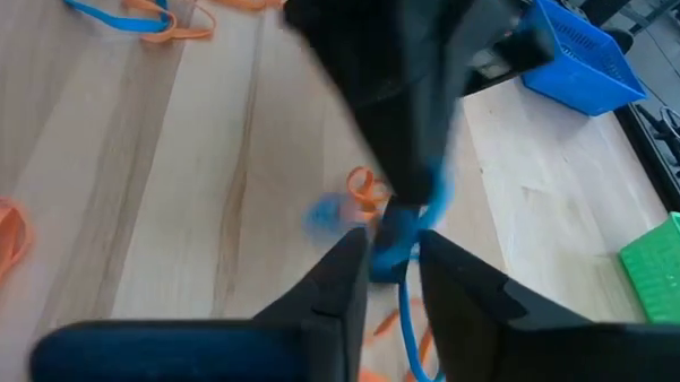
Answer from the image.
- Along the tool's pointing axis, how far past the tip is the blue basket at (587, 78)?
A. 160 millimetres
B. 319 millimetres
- B. 319 millimetres
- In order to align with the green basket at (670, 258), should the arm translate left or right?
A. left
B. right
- B. right
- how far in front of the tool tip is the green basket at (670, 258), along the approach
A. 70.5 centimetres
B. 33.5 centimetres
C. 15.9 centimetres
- C. 15.9 centimetres
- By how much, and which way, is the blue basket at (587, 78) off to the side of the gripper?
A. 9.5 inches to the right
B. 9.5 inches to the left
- A. 9.5 inches to the right
